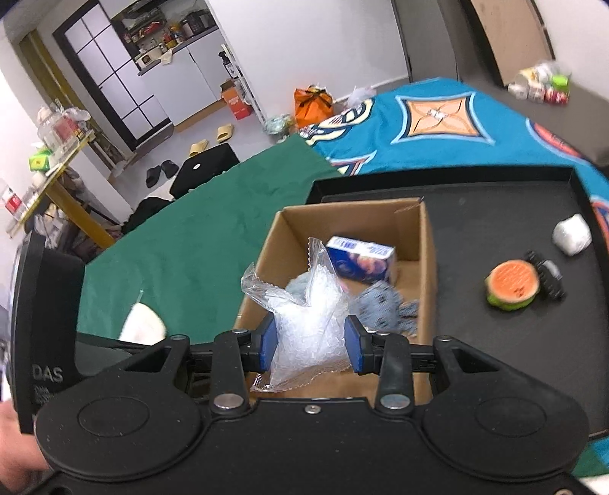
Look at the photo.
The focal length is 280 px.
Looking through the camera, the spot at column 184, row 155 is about 197 centimetres away.
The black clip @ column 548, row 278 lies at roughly 21 centimetres from the camera.
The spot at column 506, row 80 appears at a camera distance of 52 centimetres.
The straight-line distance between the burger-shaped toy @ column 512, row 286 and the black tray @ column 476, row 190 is 17 centimetres.
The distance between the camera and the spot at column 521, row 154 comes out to 36 centimetres.
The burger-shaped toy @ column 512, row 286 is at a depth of 23 centimetres.
